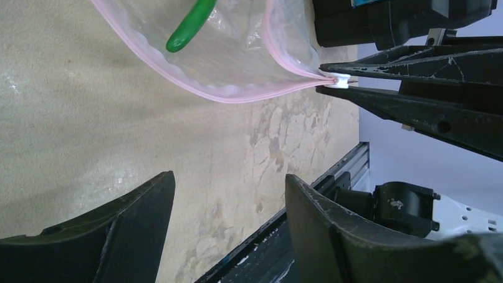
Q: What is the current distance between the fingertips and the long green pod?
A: Approximately 0.121m
